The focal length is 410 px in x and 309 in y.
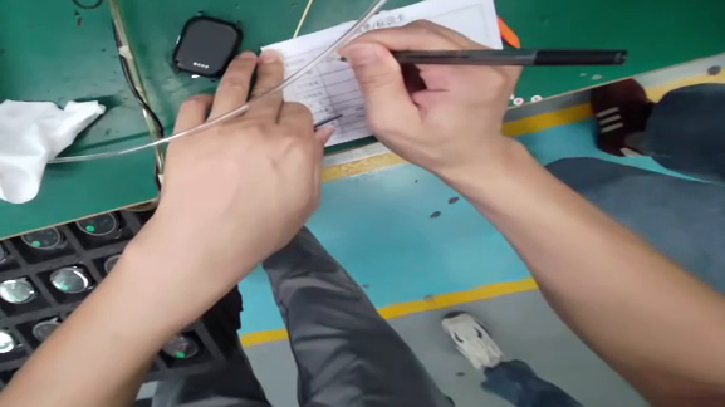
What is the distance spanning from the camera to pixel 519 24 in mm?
284

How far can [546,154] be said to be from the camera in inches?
47.97

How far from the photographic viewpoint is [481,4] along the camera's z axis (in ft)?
0.854

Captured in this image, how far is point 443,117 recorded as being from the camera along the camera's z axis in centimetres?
22.7

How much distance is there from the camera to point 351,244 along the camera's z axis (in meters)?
1.269

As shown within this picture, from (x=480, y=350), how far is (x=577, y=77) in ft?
4.501

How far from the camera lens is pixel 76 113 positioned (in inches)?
8.27

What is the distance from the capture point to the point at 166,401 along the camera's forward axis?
0.592 metres

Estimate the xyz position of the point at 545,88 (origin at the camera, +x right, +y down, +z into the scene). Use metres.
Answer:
(0.116, -0.104, 0.316)

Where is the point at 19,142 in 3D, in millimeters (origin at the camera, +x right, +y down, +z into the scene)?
(-208, -43, 198)

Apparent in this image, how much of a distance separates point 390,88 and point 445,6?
9.1cm

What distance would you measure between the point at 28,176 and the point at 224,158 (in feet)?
0.449

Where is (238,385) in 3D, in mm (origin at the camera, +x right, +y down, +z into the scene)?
(-179, 336, 625)

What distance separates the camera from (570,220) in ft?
0.957

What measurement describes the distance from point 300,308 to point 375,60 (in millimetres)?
661

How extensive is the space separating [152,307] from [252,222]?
7.1 centimetres

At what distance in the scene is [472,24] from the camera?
26.6 centimetres

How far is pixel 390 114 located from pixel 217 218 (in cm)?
11.8
